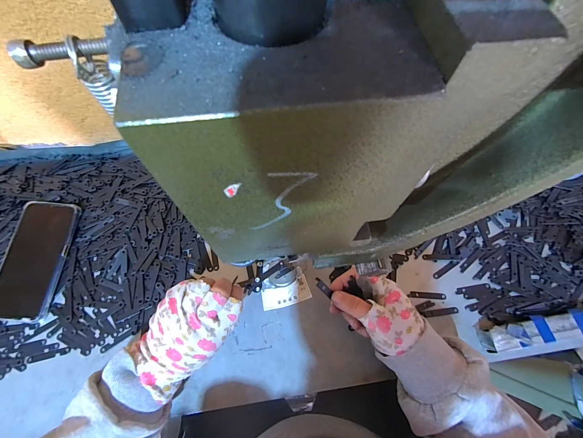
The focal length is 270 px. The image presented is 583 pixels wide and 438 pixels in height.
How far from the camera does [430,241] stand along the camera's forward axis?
416 millimetres

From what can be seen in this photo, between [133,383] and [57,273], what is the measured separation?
225 millimetres

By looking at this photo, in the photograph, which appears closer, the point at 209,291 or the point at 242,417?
the point at 209,291

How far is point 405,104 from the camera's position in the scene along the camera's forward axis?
6.7 cm

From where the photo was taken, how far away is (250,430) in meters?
0.52

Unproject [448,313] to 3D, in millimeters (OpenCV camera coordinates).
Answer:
(220, 133, 380)

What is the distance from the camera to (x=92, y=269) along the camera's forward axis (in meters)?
0.39

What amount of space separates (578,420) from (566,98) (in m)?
1.06

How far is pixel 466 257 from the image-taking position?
407 mm

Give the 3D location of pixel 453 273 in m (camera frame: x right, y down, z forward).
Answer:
(0.240, 0.080, 0.401)

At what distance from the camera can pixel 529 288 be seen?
0.39 metres

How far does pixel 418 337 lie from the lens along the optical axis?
27.5 centimetres

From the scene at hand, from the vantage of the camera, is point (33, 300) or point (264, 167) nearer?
point (264, 167)

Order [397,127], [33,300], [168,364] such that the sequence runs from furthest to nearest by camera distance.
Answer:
[33,300]
[168,364]
[397,127]

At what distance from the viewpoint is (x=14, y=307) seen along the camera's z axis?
1.197 feet

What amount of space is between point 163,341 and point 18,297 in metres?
0.27

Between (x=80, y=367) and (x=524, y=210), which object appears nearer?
(x=80, y=367)

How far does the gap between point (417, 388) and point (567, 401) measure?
832 millimetres

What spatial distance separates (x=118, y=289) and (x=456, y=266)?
0.49m

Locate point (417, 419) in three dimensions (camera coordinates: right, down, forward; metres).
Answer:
(0.128, 0.203, 0.276)

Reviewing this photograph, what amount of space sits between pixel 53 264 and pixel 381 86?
480 millimetres

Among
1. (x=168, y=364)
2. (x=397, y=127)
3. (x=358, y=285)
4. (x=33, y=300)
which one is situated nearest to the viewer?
(x=397, y=127)

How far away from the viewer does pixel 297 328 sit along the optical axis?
14.55 inches
